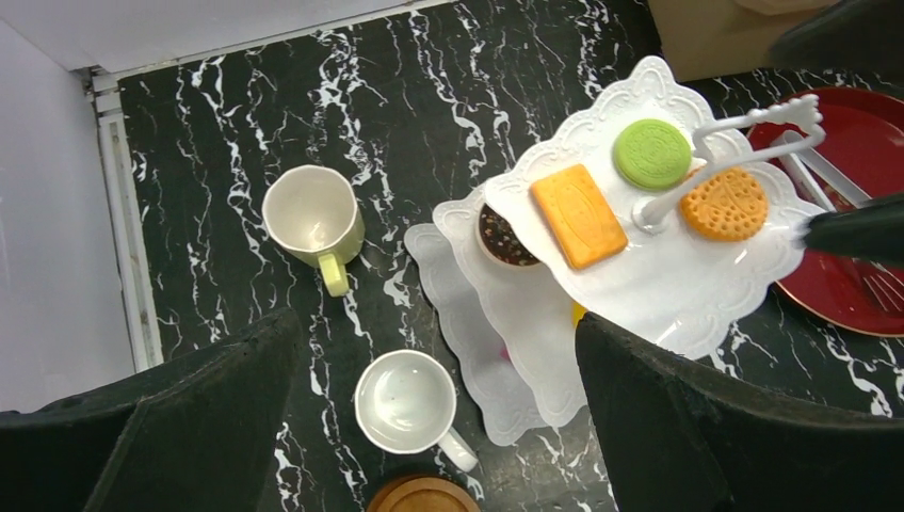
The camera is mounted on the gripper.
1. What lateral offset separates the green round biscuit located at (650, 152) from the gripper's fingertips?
The left-right offset of the green round biscuit located at (650, 152) with respect to the end effector is 4.9 inches right.
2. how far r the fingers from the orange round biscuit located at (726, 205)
From the fingertips, the distance to the orange round biscuit located at (726, 205) comes to 7.9 inches.
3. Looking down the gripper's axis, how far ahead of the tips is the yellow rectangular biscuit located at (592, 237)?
For the fingertips to be even with the yellow rectangular biscuit located at (592, 237), the arm must advance 3.5 inches.
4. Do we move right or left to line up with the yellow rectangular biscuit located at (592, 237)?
Horizontally, the yellow rectangular biscuit located at (592, 237) is offset from the gripper to the right.
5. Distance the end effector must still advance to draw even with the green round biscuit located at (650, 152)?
Looking down the gripper's axis, the fingertips are behind the green round biscuit located at (650, 152) by 5.5 inches.
